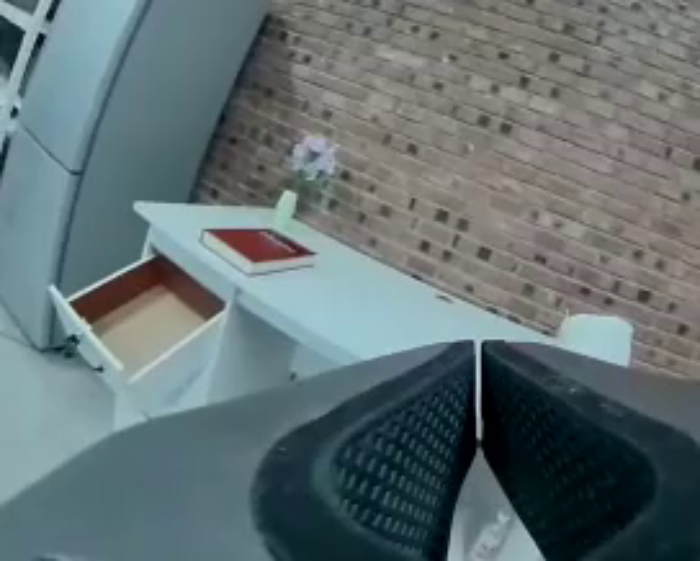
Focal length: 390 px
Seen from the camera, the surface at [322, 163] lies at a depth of 1.31 m.
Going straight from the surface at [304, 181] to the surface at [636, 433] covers 1.57 m.
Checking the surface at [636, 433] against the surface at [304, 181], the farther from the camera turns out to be the surface at [304, 181].
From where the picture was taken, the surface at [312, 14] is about 1.44 m away.
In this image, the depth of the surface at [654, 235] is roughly 1.06 m.
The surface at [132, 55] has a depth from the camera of 1.13 m.
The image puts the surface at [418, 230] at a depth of 1.40 m.
